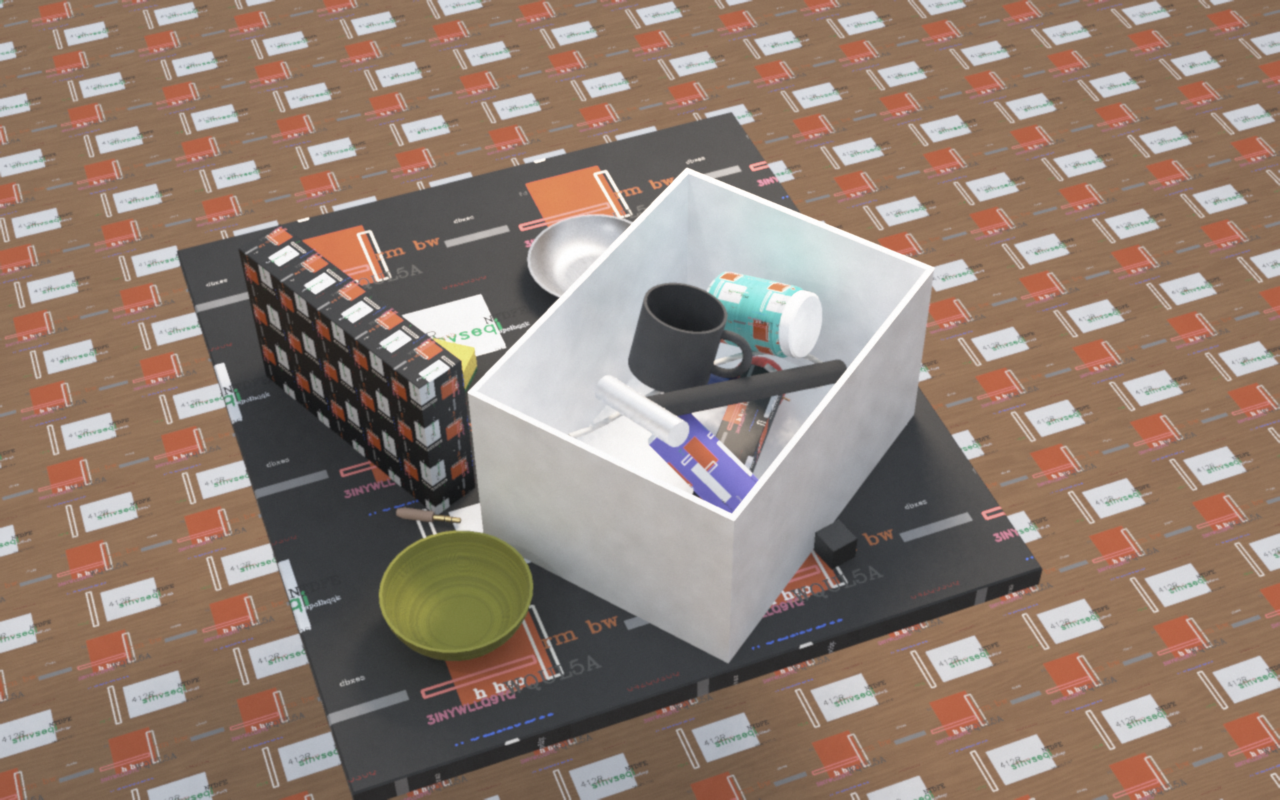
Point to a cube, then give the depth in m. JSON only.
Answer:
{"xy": [835, 544], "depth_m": 1.933}

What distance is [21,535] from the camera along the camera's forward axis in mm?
3120

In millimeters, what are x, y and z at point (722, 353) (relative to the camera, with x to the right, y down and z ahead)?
(95, -53, 2164)

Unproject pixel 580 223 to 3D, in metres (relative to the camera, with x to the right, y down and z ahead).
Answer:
(-0.072, -0.214, 2.286)

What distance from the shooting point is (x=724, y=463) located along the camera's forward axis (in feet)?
6.10

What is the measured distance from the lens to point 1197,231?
3.61 meters

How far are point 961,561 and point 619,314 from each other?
17.66 inches

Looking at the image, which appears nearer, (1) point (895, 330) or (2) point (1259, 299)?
(1) point (895, 330)

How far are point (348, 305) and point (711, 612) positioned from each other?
49.2cm

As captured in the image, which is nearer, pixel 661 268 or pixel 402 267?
pixel 661 268

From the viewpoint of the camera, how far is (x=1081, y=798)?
9.047 ft

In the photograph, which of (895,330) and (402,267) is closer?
(895,330)

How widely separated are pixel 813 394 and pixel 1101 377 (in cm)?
137.8

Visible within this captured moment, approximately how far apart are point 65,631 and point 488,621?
1.33 m

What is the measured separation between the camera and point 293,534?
1989mm

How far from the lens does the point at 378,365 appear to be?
6.246 feet

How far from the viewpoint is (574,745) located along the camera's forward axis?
282.9cm

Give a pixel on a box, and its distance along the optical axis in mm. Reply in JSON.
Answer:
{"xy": [360, 368], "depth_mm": 1941}

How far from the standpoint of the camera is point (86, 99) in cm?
392.8
